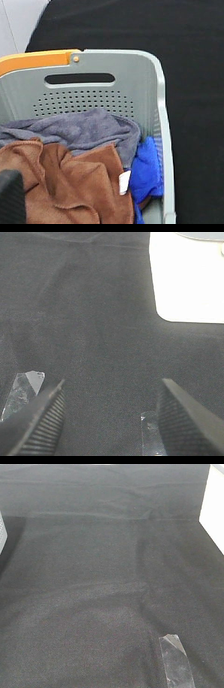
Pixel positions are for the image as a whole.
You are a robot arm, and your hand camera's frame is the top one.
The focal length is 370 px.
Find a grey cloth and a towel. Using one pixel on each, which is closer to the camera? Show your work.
Grey cloth: pixel (71, 128), depth ≈ 61.6 cm
Towel: pixel (79, 197), depth ≈ 47.6 cm
Depths: 47.6 < 61.6
Closer: towel
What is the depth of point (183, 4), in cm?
111.8
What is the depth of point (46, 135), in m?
0.610
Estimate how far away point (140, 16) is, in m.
1.071
